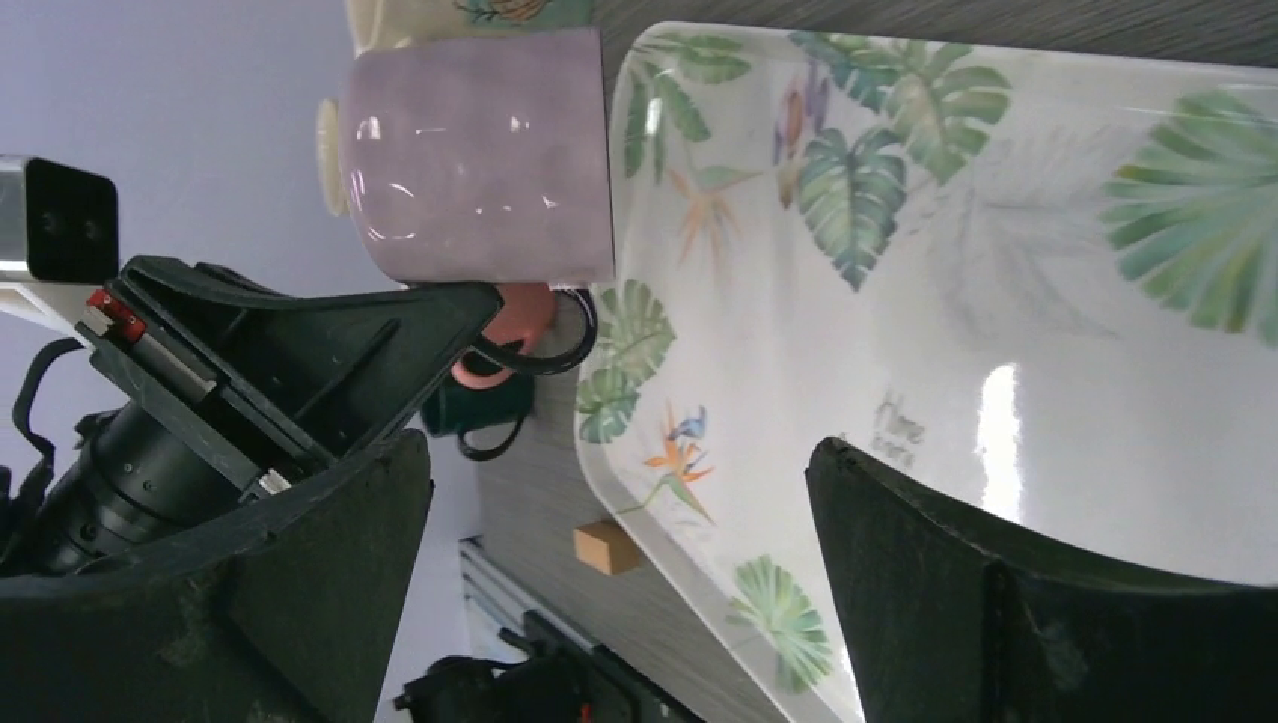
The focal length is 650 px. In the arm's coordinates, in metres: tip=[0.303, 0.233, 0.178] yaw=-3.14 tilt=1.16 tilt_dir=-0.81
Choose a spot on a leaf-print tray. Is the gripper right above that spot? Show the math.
Leaf-print tray: at (947, 232)
Where the gripper would land: (993, 384)
Error right in the image ≈ -0.021 m
Error up in the image ≈ 0.054 m
Image right, in the arm's axes = (cos(yaw), sin(yaw)) = (cos(-3.14), sin(-3.14)) = (-1.000, -0.002)
Image up, in the arm's axes = (-sin(yaw), cos(yaw)) = (0.002, -1.000)
Move = error right × image right + error up × image up = -0.021 × (-1.000, -0.002) + 0.054 × (0.002, -1.000) = (0.021, -0.054) m
Target = tip + move = (0.303, 0.233) + (0.021, -0.054) = (0.324, 0.179) m
Distance to move = √(0.021² + (-0.054)²) = 0.058 m
Lined up (within 0.02 m)? 0.058 ≥ 0.02, so no
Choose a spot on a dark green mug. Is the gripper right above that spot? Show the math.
Dark green mug: at (463, 410)
Where the gripper would land: (993, 384)
Error right in the image ≈ -0.403 m
Error up in the image ≈ -0.074 m
Image right, in the arm's axes = (cos(yaw), sin(yaw)) = (cos(-3.14), sin(-3.14)) = (-1.000, -0.002)
Image up, in the arm's axes = (-sin(yaw), cos(yaw)) = (0.002, -1.000)
Move = error right × image right + error up × image up = -0.403 × (-1.000, -0.002) + (-0.074) × (0.002, -1.000) = (0.403, 0.075) m
Target = tip + move = (0.303, 0.233) + (0.403, 0.075) = (0.706, 0.308) m
Distance to move = √(0.403² + 0.075²) = 0.410 m
Lined up (within 0.02 m)? 0.410 ≥ 0.02, so no
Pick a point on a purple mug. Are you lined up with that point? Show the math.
Purple mug: at (472, 134)
Where the gripper would land: (993, 384)
Error right in the image ≈ -0.080 m
Error up in the image ≈ 0.082 m
Image right, in the arm's axes = (cos(yaw), sin(yaw)) = (cos(-3.14), sin(-3.14)) = (-1.000, -0.002)
Image up, in the arm's axes = (-sin(yaw), cos(yaw)) = (0.002, -1.000)
Move = error right × image right + error up × image up = -0.080 × (-1.000, -0.002) + 0.082 × (0.002, -1.000) = (0.080, -0.082) m
Target = tip + move = (0.303, 0.233) + (0.080, -0.082) = (0.383, 0.151) m
Distance to move = √(0.080² + (-0.082)²) = 0.115 m
Lined up (within 0.02 m)? 0.115 ≥ 0.02, so no
